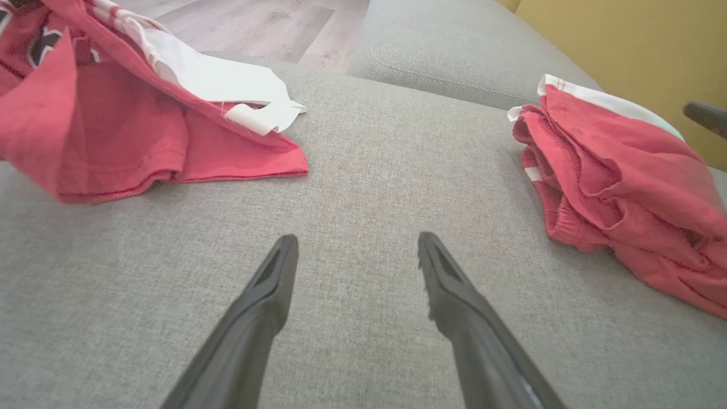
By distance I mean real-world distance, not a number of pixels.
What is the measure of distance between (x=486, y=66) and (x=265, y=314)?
621 millimetres

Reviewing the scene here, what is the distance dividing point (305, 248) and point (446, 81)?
0.47m

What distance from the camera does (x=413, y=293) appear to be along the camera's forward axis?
162 millimetres

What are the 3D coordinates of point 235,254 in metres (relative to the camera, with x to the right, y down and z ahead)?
(-0.069, 0.027, 0.160)

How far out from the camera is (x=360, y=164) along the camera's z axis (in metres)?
0.23

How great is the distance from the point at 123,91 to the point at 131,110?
1.2cm

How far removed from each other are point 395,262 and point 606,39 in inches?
37.24

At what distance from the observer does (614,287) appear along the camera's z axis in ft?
0.61

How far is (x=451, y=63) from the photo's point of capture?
557mm

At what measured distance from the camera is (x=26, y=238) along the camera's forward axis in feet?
0.49

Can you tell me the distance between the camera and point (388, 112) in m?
0.30

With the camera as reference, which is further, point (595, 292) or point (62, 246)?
point (595, 292)

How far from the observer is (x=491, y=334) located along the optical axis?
65 mm

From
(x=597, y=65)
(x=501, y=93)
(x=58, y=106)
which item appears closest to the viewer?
(x=58, y=106)

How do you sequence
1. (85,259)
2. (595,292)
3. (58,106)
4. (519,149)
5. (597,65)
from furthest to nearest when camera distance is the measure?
(597,65) > (519,149) > (595,292) > (85,259) > (58,106)

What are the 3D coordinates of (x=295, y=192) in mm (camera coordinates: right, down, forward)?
(-44, -8, 198)

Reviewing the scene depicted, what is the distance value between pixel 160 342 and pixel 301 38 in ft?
5.58

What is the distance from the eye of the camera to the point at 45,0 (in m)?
0.15

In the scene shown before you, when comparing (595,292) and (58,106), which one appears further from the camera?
(595,292)

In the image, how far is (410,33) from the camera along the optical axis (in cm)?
61.9

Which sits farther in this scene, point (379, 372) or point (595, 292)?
point (595, 292)

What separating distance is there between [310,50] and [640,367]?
1591 mm

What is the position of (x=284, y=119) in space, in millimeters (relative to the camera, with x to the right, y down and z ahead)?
(-58, -62, 223)
